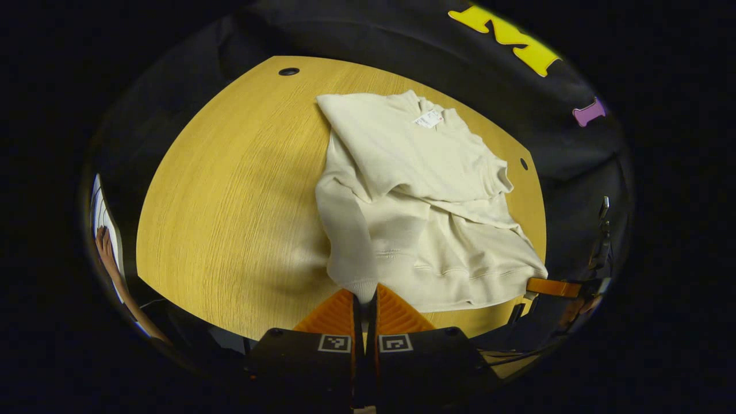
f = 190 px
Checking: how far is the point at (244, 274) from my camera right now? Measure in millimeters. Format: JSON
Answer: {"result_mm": 173}
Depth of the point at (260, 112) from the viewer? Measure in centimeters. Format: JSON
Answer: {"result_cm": 21.3}
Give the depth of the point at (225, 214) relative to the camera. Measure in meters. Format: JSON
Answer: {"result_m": 0.180}
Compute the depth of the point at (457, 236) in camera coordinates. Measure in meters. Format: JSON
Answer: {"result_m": 0.246}
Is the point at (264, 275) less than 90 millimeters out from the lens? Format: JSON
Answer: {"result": false}
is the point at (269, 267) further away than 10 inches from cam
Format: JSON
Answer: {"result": false}
